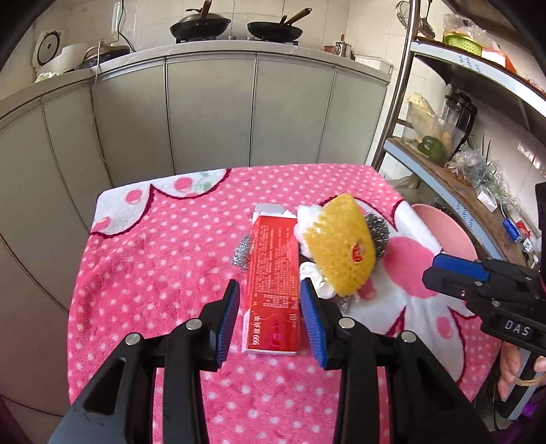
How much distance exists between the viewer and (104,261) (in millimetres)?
183

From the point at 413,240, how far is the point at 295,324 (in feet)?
0.793

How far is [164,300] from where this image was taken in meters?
0.178

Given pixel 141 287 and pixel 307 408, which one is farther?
pixel 141 287

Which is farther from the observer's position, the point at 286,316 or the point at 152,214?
the point at 152,214

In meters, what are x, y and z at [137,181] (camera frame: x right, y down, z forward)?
(-0.703, -0.267, 0.926)

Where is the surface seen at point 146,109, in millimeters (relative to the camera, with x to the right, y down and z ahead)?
(-552, -543, 695)

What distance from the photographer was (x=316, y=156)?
1.149m

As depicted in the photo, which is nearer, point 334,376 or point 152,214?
point 334,376

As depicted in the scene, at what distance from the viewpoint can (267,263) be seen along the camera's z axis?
0.187 meters

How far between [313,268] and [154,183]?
0.264m

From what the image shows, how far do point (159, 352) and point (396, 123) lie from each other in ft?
2.640

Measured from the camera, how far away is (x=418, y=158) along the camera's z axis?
49.4 centimetres

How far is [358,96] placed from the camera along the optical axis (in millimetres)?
906

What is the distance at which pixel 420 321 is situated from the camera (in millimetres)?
179

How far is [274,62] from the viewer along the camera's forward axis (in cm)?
71.1

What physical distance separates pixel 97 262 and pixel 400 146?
0.790 metres

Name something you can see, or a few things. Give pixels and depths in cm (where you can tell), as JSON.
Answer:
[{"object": "yellow foam net", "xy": [341, 246]}, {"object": "red box", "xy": [273, 273], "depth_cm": 18.0}, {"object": "pink spotted blanket", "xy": [154, 273], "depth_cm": 19.5}]
